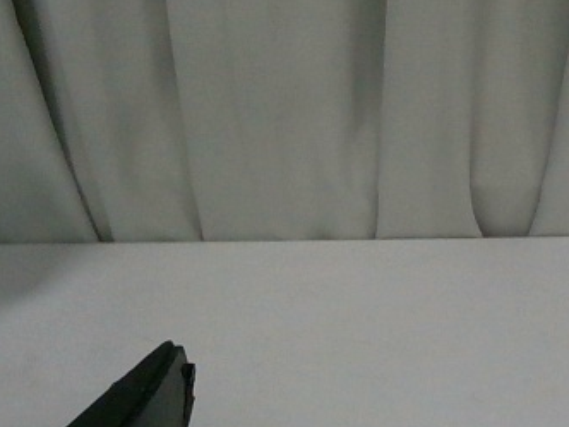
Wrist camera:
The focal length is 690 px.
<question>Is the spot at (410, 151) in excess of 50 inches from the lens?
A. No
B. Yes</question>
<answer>A</answer>
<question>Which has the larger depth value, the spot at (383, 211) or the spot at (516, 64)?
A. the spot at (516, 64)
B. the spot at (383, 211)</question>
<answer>B</answer>
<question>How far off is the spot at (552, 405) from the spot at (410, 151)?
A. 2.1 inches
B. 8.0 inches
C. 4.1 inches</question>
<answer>B</answer>
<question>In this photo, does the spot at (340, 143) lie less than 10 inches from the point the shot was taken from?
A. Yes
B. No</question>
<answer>B</answer>
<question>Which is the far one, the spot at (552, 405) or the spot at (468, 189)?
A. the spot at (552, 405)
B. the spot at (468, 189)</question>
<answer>B</answer>
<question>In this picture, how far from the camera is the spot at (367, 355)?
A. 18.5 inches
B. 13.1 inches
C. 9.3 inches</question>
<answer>A</answer>
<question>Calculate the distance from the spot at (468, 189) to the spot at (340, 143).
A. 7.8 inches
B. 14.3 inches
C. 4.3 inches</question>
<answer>C</answer>
